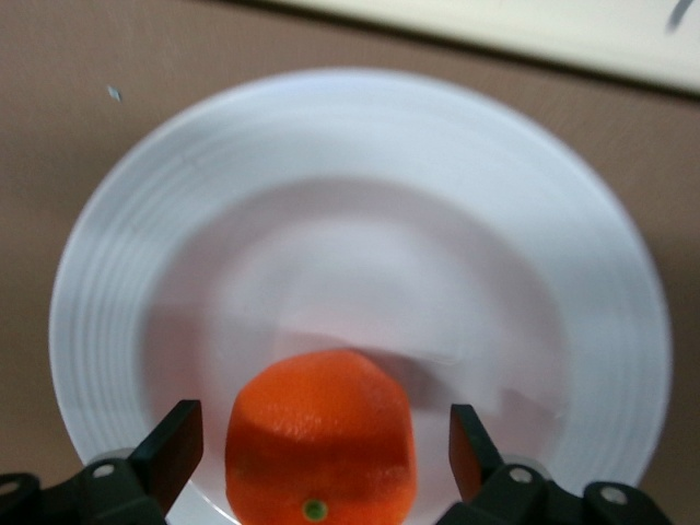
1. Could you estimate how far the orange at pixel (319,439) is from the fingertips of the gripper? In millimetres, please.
Something like 31 mm.
